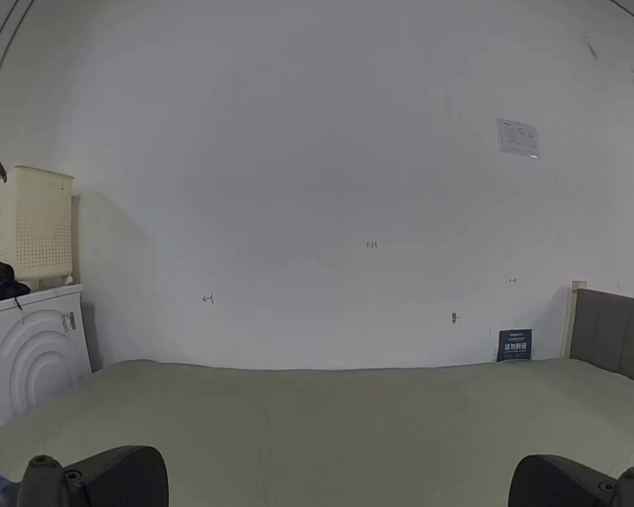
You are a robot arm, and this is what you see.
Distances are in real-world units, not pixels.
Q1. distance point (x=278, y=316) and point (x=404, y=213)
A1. 61.8 cm

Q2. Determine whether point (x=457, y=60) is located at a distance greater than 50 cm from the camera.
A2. yes

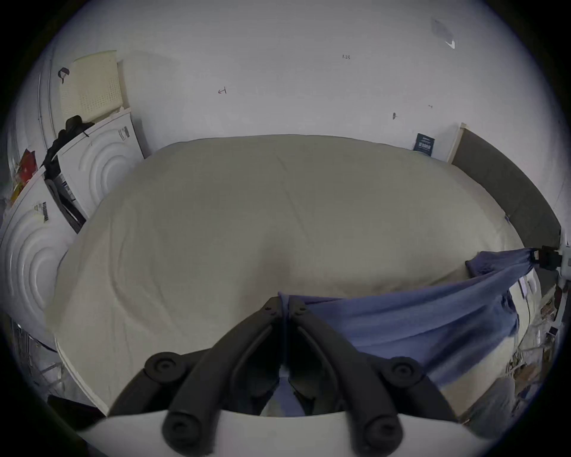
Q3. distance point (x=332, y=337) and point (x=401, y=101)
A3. 116.7 cm

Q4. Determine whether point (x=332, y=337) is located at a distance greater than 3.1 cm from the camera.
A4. yes

